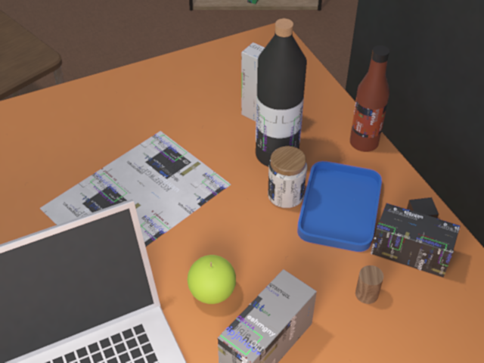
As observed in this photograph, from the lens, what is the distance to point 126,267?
1.102m

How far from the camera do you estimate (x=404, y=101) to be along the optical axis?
176.0cm

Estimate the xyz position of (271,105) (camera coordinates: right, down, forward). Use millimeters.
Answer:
(54, -137, 1271)

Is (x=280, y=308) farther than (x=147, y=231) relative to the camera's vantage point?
No

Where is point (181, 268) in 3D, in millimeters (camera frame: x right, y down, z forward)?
(-106, 153, 1228)

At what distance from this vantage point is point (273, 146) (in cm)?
134.5

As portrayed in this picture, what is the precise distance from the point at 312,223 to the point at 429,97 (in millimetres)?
549

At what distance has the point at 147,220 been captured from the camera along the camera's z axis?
130.0cm

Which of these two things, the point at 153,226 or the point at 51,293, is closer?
the point at 51,293

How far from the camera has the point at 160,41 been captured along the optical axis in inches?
119.88

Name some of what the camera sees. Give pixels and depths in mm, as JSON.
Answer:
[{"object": "jar", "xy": [286, 177], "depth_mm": 1256}, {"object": "bottle", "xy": [280, 93], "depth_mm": 1245}]

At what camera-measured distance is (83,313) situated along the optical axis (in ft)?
3.628

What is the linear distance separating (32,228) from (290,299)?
20.31 inches

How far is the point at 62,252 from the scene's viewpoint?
1.042m

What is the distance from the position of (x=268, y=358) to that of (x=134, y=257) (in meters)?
0.259

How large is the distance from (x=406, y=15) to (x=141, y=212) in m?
0.789

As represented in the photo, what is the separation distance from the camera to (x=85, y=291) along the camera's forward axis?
109.0 centimetres

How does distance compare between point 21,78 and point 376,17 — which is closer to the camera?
point 376,17
